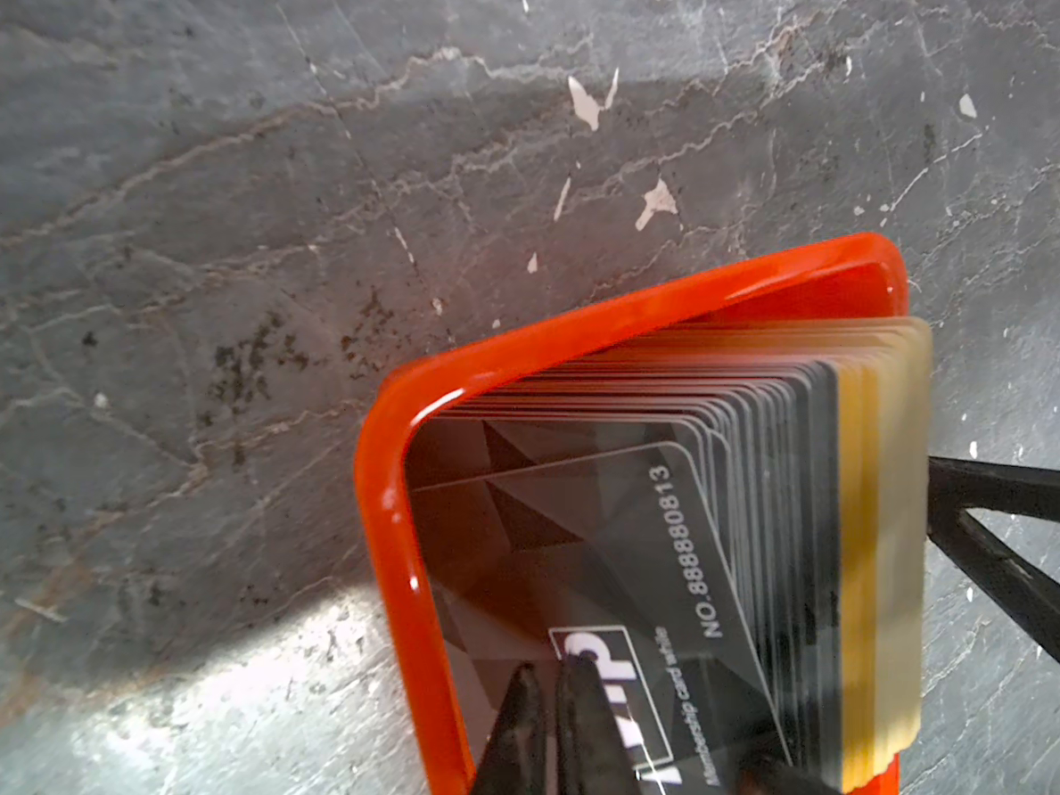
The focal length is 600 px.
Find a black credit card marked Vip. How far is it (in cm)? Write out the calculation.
Pixel: (604, 643)
Endpoints: (585, 626), (647, 766)
Span in pixels = √((647 − 585)² + (766 − 626)²) = 153 px
Real span ≈ 2.6 cm
Distance = focal length × real span ÷ span in pixels = 600 × 2.6 ÷ 153 = 10.2 cm
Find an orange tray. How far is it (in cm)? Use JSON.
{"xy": [836, 279], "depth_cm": 10.4}
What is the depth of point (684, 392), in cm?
9.0
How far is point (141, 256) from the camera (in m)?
0.09
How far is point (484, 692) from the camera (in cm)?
10.4
